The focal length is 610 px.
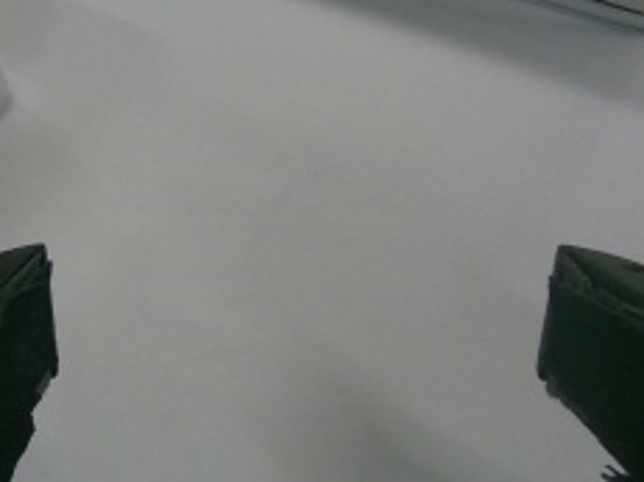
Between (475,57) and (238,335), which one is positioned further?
(475,57)

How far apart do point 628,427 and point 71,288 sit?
0.136 meters

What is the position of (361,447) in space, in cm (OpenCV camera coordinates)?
(0.9, 4.9, 14.7)

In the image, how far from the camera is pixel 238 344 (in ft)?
0.520

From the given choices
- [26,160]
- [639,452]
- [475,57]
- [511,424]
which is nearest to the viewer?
[639,452]

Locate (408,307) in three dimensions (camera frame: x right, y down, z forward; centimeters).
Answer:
(2.3, 1.8, 16.8)

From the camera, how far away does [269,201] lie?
18.4cm

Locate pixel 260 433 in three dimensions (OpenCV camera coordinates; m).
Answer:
(-0.015, 0.047, 0.147)

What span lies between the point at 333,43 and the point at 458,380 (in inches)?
5.05

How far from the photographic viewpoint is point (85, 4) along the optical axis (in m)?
0.230

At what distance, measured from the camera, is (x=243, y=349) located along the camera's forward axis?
0.519ft

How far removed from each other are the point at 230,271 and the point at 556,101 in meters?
0.123

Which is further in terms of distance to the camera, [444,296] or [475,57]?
[475,57]

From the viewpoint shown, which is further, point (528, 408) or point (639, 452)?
point (528, 408)

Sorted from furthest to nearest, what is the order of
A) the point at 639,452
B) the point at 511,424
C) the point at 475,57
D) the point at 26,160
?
the point at 475,57 > the point at 26,160 > the point at 511,424 > the point at 639,452

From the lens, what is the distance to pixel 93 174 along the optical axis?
0.185m

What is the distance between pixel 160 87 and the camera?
0.678 feet

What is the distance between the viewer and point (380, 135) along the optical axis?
0.657ft

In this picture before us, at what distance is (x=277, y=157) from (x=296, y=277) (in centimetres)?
4.4

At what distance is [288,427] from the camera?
148 mm

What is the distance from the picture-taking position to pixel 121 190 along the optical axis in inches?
7.17

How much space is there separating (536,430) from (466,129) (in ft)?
0.315

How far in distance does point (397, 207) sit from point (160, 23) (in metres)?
0.118
